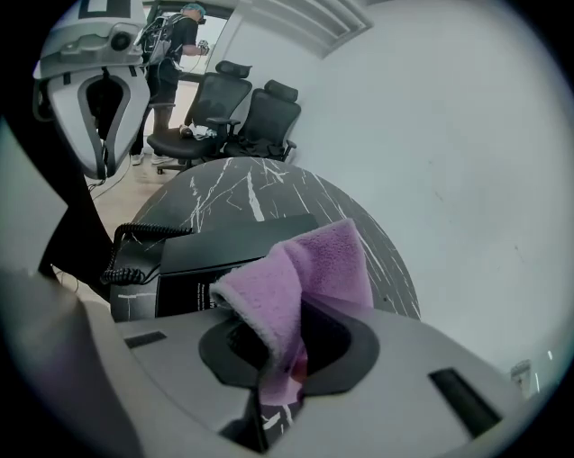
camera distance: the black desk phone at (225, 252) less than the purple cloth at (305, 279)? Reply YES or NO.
NO.
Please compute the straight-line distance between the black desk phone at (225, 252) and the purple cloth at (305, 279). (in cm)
About 8.6 cm.
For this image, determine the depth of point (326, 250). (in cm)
About 10.7 cm.
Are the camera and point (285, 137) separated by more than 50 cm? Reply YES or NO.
YES.
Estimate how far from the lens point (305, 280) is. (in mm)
About 106 mm.
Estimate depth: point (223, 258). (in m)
About 0.131 m.
